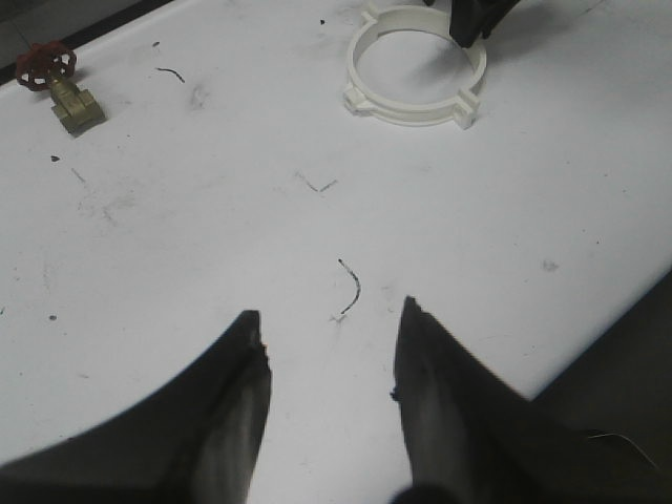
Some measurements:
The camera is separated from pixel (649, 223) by 38.0 centimeters.
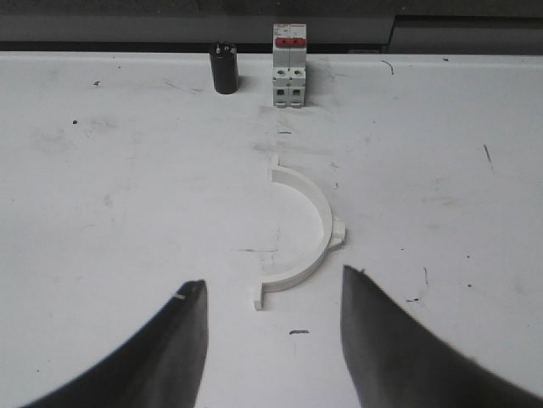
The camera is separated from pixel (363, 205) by 40.0 centimeters.
